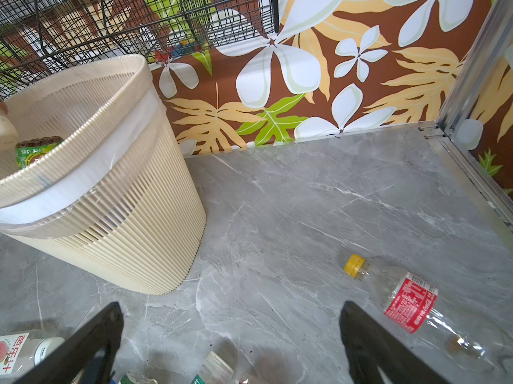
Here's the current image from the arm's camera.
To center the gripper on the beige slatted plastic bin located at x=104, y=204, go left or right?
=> left
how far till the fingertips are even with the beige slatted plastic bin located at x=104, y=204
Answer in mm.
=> 127mm
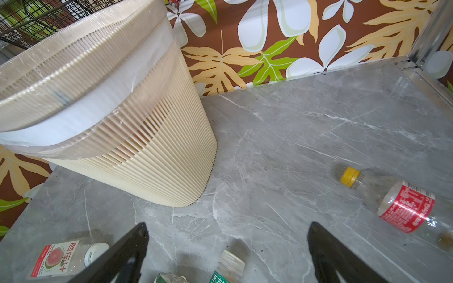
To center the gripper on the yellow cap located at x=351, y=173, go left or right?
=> right
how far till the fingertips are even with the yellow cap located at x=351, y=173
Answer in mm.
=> 150mm
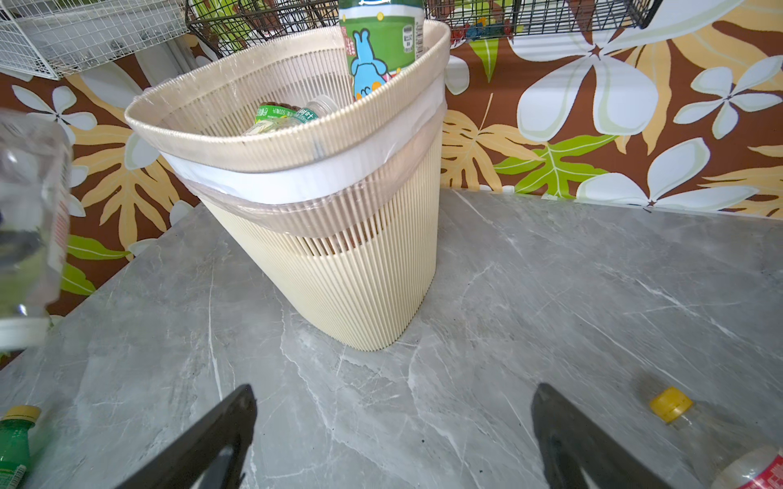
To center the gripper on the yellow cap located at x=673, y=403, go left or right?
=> right
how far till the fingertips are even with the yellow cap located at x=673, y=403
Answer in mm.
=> 104mm
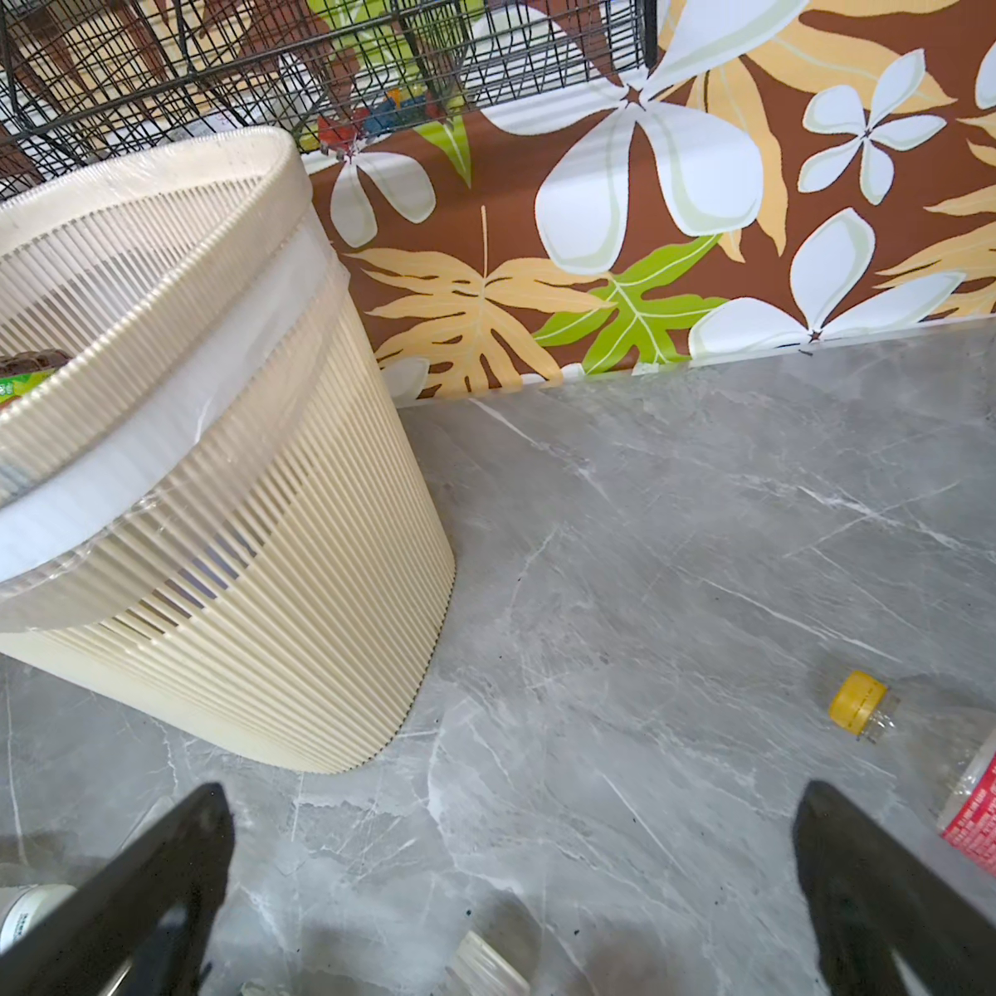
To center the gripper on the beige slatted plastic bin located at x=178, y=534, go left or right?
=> left
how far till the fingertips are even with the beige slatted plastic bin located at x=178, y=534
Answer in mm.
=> 116mm
